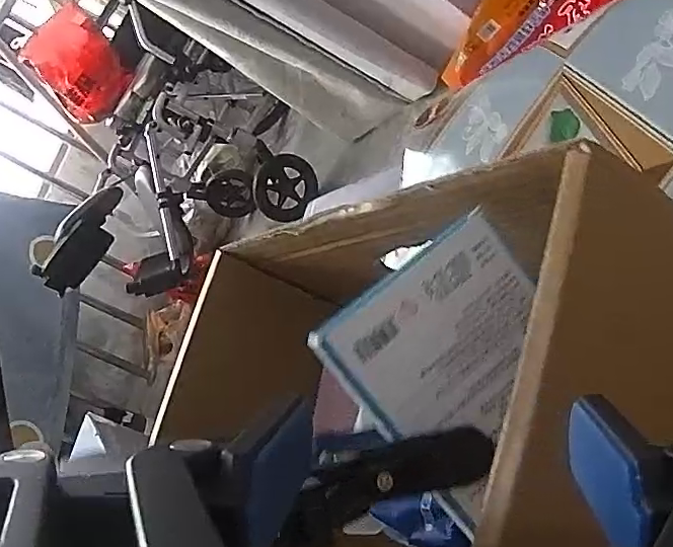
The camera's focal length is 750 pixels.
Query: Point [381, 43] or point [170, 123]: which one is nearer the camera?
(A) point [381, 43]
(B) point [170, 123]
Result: A
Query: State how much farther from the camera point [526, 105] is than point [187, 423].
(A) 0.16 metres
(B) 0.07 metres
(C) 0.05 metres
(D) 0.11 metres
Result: B
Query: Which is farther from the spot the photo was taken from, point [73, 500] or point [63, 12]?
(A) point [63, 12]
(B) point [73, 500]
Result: A
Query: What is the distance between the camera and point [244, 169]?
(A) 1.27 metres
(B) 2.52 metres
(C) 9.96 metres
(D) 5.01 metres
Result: B
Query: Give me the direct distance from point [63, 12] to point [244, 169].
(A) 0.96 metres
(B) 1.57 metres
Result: A
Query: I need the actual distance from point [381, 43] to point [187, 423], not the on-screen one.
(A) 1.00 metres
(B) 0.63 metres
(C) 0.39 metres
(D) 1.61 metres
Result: D
